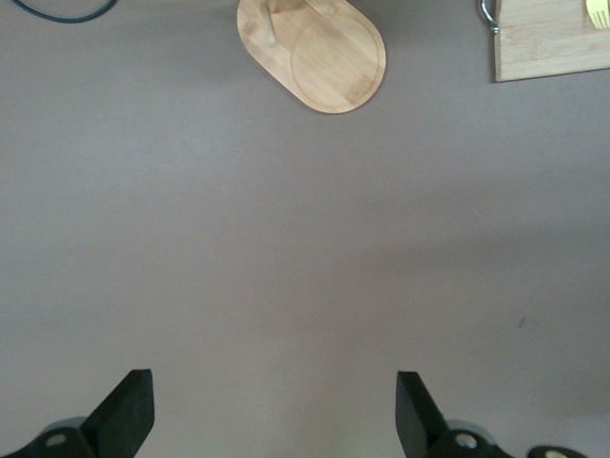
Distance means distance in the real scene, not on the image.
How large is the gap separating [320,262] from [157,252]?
25.0cm

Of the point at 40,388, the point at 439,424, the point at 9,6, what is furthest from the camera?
the point at 40,388

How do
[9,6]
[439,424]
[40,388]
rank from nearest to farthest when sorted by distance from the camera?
[439,424], [9,6], [40,388]

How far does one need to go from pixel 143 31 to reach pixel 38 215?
1.029 ft

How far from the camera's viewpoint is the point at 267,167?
0.601 m

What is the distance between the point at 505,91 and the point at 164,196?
0.509 metres

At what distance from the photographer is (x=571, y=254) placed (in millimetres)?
616

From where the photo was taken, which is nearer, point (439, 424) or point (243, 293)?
point (439, 424)

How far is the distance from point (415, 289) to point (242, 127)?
0.352 metres

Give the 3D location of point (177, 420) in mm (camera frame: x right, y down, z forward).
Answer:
(-212, 318, 671)

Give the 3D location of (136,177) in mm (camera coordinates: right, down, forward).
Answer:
(-248, -76, 606)

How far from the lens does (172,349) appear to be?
650 mm

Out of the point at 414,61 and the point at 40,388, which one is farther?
the point at 40,388

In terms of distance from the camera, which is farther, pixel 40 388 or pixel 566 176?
pixel 40 388

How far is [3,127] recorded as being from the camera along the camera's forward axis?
596 mm

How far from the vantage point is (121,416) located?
0.122 m

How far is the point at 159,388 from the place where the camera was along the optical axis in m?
0.661

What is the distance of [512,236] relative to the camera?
2.011 ft

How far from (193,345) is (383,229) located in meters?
0.349

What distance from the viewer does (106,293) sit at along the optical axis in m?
0.636

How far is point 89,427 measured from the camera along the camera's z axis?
0.113 m

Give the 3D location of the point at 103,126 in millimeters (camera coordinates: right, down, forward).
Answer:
(-291, -148, 594)

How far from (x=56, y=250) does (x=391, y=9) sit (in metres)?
0.601
